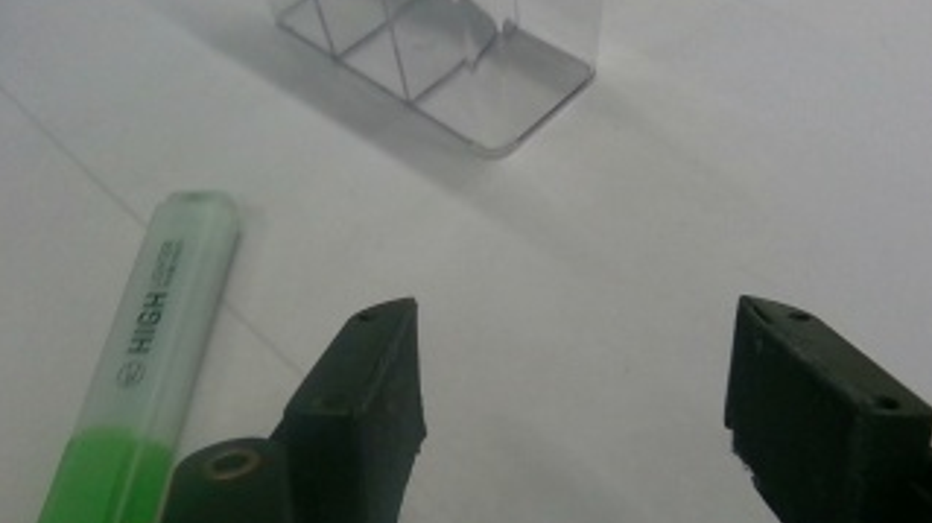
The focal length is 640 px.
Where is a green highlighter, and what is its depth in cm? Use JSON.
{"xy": [103, 495], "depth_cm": 14.8}
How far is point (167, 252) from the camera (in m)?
0.184
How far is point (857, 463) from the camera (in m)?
0.072
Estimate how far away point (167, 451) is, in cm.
16.2
